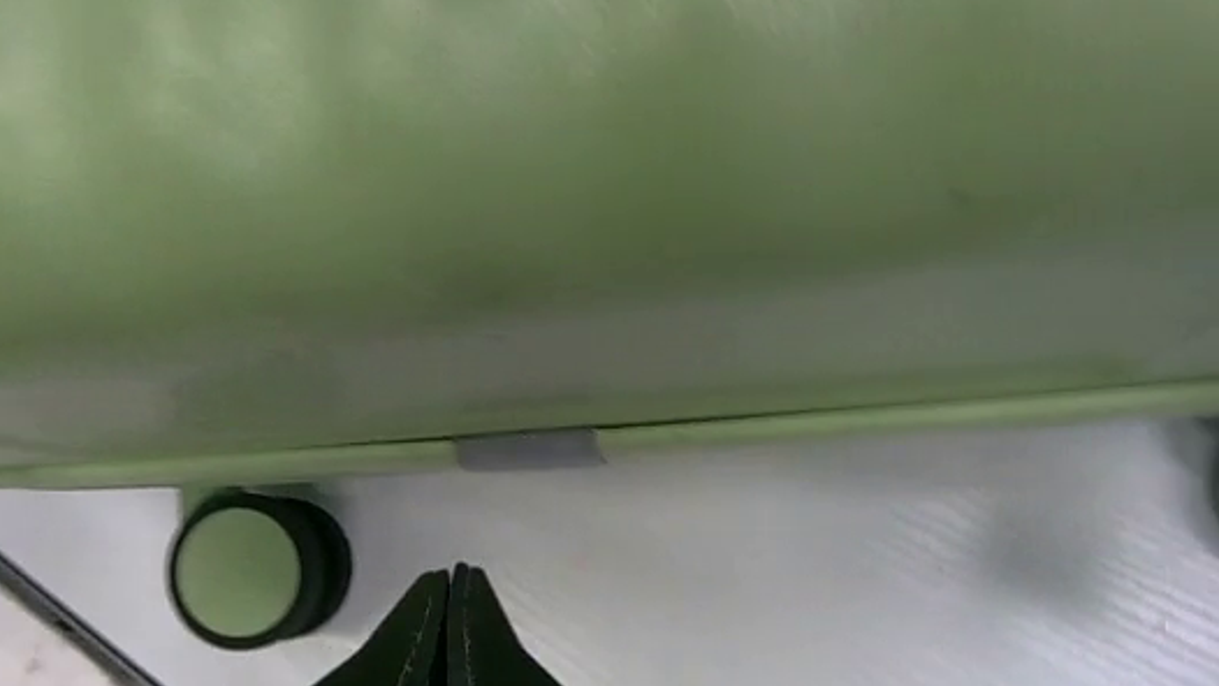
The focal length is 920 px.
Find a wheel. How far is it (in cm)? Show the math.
Location: (260, 562)
Edge pixels: (168, 571), (351, 571)
Size in the image = 351 - 168 = 183 px
True size ≈ 6.6 cm
Distance from the camera = focal length × true size / size in the image = 920 × 6.6 / 183 = 33.2 cm
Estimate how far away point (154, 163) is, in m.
0.102
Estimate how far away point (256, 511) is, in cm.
32.3
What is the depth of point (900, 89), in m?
0.090
